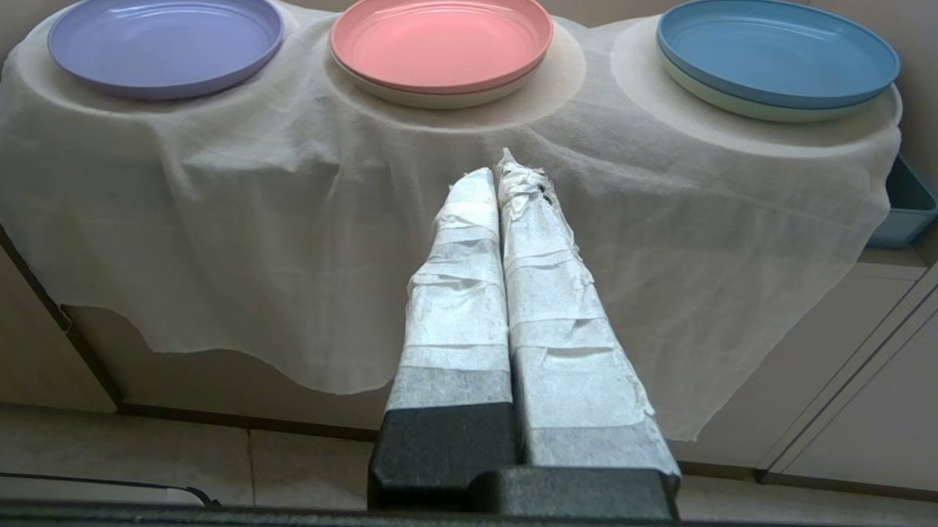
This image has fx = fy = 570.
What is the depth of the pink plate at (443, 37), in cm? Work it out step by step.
Real size ~ 19.7 cm
Endpoints: (331, 37), (551, 37)
Apparent size = 551 - 331 = 220 px
Depth = focal length * real size / apparent size = 570 * 19.7 / 220 = 51.0 cm
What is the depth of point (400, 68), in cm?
50.2
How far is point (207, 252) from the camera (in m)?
0.487
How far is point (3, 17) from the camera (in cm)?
50.1
